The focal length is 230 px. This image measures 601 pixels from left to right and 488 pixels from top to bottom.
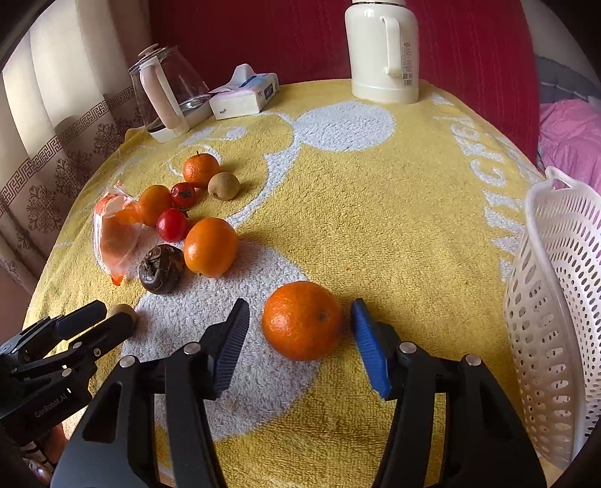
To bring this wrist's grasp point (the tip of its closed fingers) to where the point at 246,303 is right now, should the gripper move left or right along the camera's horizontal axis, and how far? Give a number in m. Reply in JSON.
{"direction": "left", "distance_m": 0.028}

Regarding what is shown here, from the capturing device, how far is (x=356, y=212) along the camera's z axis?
0.555ft

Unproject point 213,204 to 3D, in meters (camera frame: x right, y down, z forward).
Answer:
(-0.080, -0.040, 0.208)

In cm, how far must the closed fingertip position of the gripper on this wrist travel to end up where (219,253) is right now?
6.1

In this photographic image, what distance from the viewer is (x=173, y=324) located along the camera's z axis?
0.138 m

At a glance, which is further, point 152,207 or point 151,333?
point 152,207

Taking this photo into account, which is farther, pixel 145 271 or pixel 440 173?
pixel 440 173

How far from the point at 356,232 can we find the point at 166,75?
437mm

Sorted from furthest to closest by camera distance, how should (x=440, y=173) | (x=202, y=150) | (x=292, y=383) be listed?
(x=202, y=150) > (x=440, y=173) > (x=292, y=383)

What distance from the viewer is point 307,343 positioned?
94mm

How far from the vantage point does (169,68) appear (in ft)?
0.929

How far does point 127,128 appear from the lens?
24.98 inches

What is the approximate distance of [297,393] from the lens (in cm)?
10.2

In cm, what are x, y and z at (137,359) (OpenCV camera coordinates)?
(-5.9, 4.2, 6.3)

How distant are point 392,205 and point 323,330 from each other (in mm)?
117

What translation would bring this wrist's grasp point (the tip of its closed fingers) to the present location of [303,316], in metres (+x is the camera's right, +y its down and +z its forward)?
(0.001, -0.007, -0.034)

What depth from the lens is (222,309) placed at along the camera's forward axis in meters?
0.140

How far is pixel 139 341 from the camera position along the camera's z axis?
131 mm

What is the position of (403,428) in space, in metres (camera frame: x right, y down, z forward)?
(0.027, 0.047, 0.041)

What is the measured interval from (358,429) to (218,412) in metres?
0.074

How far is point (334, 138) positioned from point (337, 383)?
0.789 feet

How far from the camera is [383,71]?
265 mm

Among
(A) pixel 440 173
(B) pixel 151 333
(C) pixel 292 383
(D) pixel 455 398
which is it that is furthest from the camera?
(A) pixel 440 173

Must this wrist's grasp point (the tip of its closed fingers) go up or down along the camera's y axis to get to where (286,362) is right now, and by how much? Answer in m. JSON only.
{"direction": "down", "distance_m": 0.026}

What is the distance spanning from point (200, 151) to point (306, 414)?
317 mm
